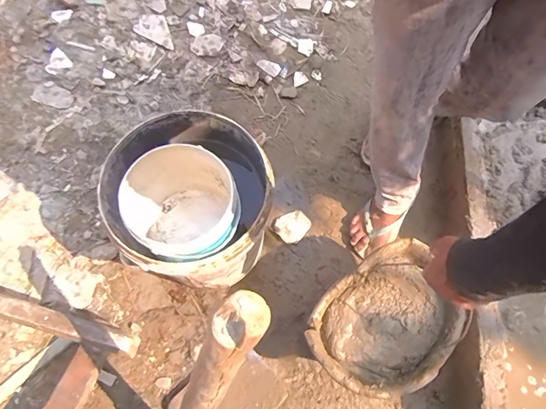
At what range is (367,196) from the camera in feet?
3.554

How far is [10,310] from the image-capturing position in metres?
0.804

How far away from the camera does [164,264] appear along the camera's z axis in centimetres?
68.4

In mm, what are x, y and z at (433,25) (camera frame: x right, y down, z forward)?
(223, -249, 546)

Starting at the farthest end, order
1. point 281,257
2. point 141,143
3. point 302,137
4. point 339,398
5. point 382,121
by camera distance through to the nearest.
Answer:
point 302,137, point 281,257, point 339,398, point 141,143, point 382,121

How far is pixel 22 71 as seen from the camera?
1230mm

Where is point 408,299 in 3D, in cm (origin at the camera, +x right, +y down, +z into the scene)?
(27.5, 19.3, 80.9)

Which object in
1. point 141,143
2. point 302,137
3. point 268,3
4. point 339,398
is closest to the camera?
point 141,143

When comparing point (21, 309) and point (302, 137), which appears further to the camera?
point (302, 137)

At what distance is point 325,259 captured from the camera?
102.1cm

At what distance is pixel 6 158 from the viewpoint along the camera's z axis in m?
1.131

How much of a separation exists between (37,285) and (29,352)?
154mm

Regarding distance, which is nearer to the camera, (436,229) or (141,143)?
(141,143)

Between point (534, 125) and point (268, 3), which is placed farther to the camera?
point (268, 3)

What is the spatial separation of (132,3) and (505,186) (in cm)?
126.5

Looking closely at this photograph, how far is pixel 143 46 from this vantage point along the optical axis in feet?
4.180

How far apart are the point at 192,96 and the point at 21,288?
2.244 ft

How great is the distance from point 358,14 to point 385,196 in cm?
72.1

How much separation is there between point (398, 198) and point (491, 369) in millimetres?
409

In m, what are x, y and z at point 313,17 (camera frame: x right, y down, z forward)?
(0.136, -0.623, 1.323)

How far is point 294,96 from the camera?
1.225m

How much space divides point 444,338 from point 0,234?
42.49 inches

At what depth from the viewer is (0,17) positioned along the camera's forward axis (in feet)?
4.238
